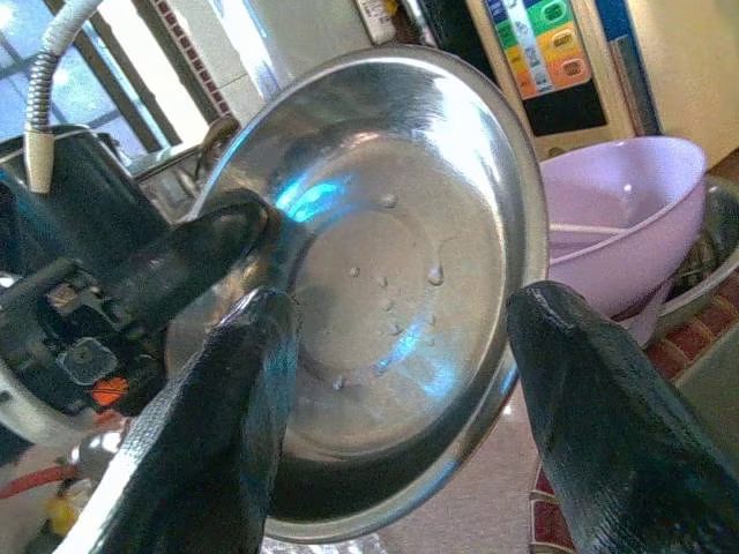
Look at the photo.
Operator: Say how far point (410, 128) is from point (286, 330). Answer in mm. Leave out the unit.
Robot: 107
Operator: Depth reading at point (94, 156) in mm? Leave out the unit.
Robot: 195
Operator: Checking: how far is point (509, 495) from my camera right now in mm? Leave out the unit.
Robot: 190
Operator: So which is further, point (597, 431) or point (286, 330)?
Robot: point (286, 330)
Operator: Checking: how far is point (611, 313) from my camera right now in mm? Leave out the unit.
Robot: 216
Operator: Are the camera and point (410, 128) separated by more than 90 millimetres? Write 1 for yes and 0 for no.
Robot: 1
